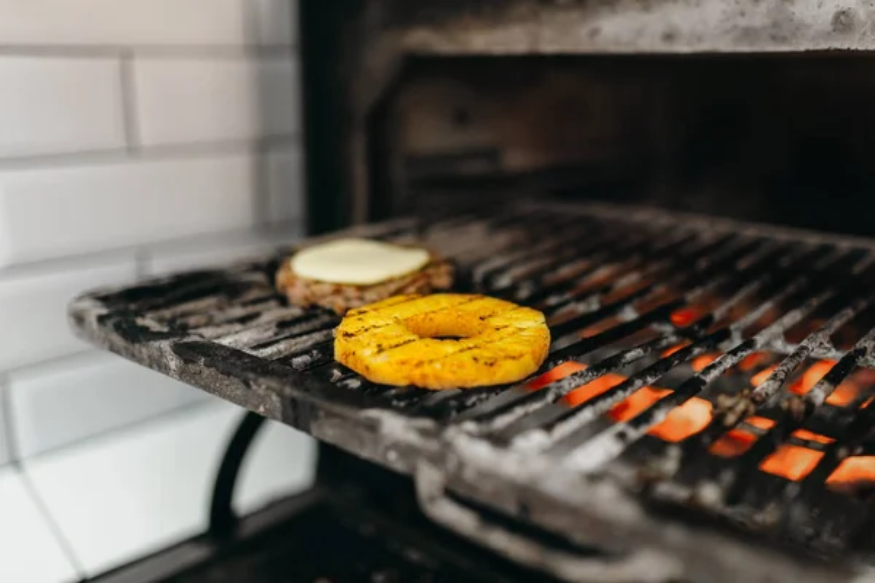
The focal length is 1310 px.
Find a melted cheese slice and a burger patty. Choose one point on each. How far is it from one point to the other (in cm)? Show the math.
Melted cheese slice: at (358, 261), depth ≈ 73.6 cm
Burger patty: at (362, 293), depth ≈ 70.3 cm
Gap across the image ≈ 1.8 cm
Depth gap = 73.6 − 70.3 = 3.3 cm
Straight-line distance = √(gap across the image² + depth gap²) = √(1.8² + 3.3²) = 3.8 cm
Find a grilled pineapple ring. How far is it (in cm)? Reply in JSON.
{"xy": [433, 357], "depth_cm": 59.0}
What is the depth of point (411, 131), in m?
0.896
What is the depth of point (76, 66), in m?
0.795
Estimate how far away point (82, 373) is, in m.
0.840
